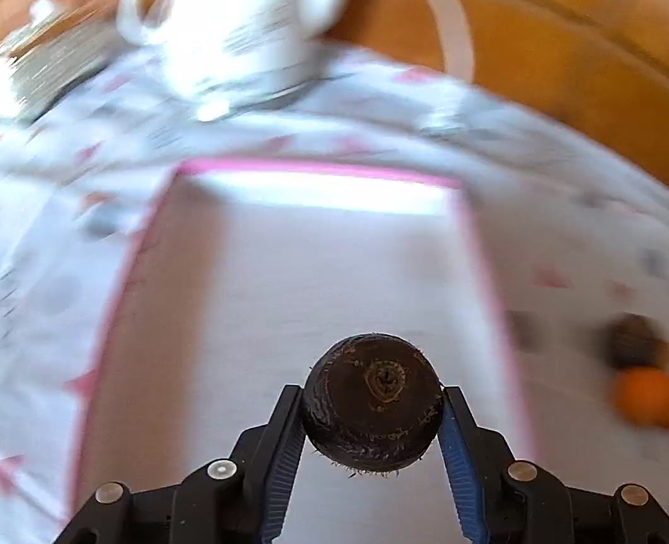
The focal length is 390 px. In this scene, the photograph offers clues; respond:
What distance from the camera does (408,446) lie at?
0.311 feet

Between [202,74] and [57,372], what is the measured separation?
26.5cm

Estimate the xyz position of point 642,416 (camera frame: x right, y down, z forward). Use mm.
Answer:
(182, 84, 165)

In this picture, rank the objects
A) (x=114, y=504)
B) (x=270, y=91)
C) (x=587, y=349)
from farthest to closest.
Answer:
(x=270, y=91), (x=587, y=349), (x=114, y=504)

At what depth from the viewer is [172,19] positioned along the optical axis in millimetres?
277

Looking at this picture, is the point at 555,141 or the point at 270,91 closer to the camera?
the point at 270,91

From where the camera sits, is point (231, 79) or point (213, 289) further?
point (231, 79)

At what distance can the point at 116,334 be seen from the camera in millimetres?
160

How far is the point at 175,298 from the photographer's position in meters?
0.200

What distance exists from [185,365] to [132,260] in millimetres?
60

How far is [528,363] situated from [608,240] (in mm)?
179

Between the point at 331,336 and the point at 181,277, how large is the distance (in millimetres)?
92

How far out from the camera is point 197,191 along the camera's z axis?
0.785 feet

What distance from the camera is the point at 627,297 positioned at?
0.255 metres

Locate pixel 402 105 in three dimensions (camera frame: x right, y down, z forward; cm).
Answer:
(6.8, -17.7, 37.8)

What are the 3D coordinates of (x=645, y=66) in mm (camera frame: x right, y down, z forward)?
(336, -239, 280)

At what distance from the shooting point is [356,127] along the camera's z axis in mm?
294

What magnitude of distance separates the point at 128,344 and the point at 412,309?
0.499 feet

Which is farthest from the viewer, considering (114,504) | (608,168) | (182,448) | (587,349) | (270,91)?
(608,168)

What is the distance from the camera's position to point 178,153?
286mm

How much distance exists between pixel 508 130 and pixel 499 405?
324mm

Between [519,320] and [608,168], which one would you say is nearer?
[519,320]

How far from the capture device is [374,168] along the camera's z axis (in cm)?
25.1
